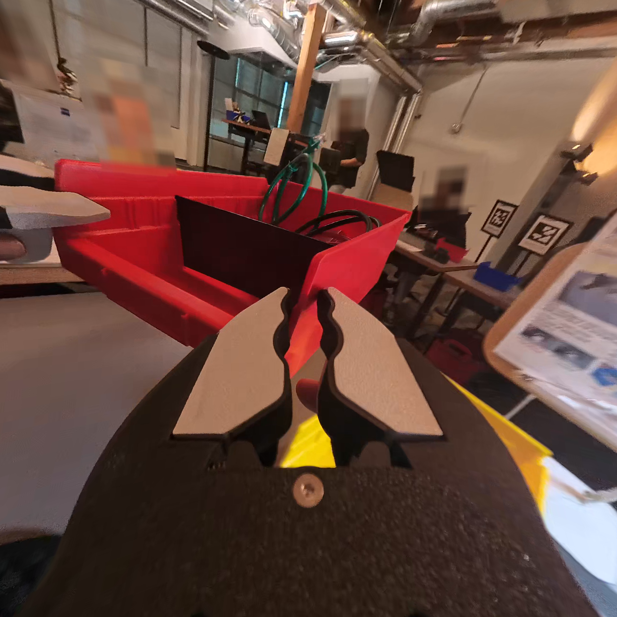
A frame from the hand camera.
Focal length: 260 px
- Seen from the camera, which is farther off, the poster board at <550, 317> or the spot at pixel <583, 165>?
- the spot at pixel <583, 165>
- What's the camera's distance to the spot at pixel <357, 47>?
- 3.48 meters
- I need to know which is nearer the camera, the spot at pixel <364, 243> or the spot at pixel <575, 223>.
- the spot at pixel <364, 243>
